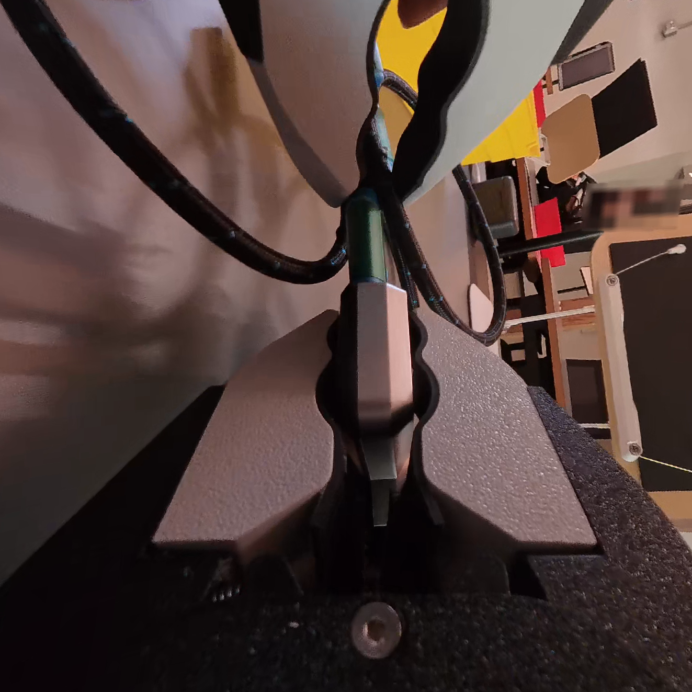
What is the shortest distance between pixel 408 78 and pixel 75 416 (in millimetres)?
336

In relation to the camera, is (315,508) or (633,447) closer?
(315,508)

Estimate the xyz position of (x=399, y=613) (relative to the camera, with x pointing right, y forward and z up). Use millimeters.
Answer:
(7, 52, -33)

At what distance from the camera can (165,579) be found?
6.1 cm

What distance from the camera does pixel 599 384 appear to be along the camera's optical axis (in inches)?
88.62

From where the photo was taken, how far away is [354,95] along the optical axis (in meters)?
0.089

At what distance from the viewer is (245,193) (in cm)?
17.7

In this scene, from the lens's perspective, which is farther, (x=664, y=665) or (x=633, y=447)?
(x=633, y=447)

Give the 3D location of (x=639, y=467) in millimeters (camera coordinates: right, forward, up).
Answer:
(326, 438, -135)

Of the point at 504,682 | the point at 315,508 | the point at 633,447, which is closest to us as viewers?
the point at 504,682

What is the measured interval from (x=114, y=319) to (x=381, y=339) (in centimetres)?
7.8

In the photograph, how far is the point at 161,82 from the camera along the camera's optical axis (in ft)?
0.483

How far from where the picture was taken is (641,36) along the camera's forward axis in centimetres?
423.0

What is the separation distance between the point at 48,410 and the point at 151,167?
6.4 centimetres

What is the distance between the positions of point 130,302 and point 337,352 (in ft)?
0.222

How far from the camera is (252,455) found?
7.9 centimetres

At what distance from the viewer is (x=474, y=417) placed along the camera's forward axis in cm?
8.4
